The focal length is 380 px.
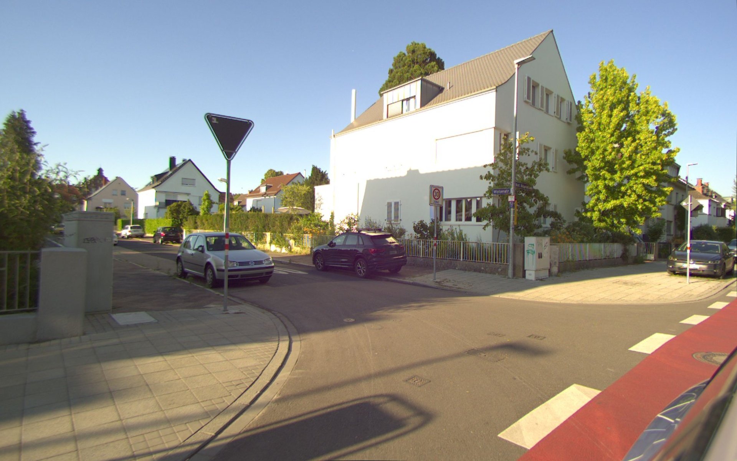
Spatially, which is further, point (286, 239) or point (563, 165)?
point (286, 239)

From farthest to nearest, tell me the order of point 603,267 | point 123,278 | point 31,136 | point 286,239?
point 31,136, point 286,239, point 603,267, point 123,278

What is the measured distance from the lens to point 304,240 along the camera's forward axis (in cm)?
2281

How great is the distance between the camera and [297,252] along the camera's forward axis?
22.7m

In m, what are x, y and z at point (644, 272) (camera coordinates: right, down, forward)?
(11.07, 1.78, 15.01)

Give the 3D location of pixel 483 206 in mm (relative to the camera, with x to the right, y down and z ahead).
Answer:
(4584, -703, 14598)

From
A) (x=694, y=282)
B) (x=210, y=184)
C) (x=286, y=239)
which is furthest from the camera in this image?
(x=210, y=184)

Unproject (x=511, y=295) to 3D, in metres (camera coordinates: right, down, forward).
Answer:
(3.97, 1.78, 10.22)

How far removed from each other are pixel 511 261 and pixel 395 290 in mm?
5106

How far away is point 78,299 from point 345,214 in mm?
19963

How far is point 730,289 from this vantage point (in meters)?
11.9

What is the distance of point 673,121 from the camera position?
20.0m

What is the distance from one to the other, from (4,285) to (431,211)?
16.2 m

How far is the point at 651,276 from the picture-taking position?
14.1m

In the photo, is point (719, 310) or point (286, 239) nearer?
point (719, 310)

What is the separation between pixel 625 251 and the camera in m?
20.0

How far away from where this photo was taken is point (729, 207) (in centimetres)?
5985

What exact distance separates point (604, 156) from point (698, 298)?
1084 cm

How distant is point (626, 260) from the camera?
1995cm

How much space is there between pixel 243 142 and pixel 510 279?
9224mm

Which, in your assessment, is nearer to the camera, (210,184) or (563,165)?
(563,165)

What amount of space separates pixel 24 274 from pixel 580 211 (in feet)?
80.4

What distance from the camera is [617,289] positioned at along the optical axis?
435 inches
